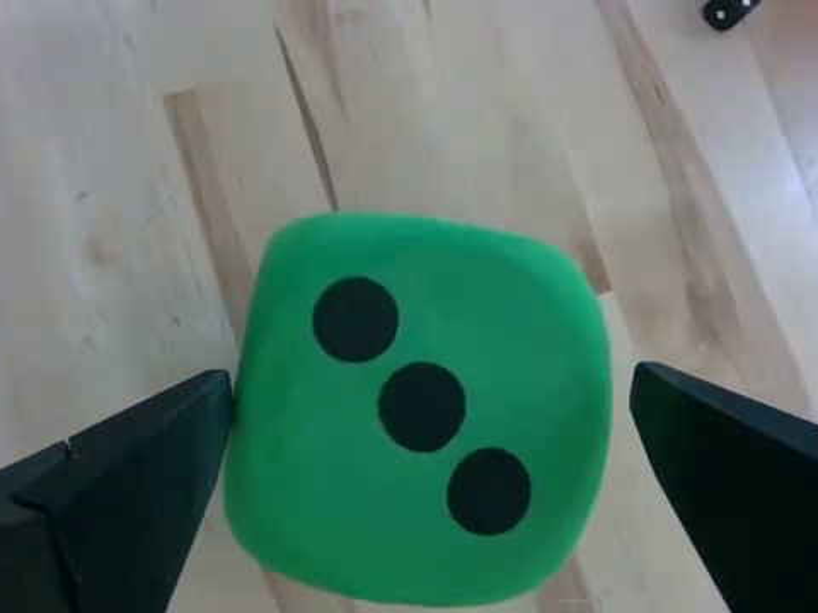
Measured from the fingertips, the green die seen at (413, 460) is 14 mm away.
